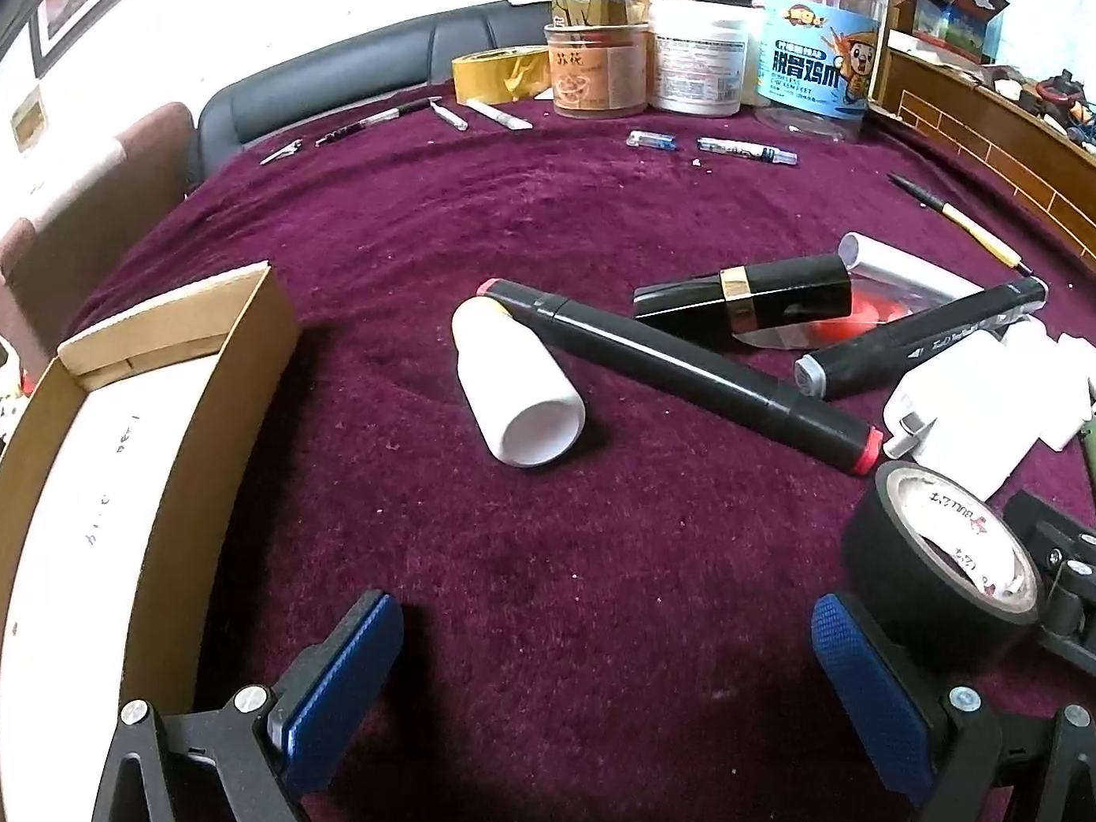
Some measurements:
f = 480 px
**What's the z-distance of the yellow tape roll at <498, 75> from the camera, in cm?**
33.8

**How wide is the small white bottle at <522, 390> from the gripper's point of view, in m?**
0.025

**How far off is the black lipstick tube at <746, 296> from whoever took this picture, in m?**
0.139

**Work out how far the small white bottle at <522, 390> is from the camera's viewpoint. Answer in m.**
0.116

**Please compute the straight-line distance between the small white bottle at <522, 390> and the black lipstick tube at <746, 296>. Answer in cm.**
7.6

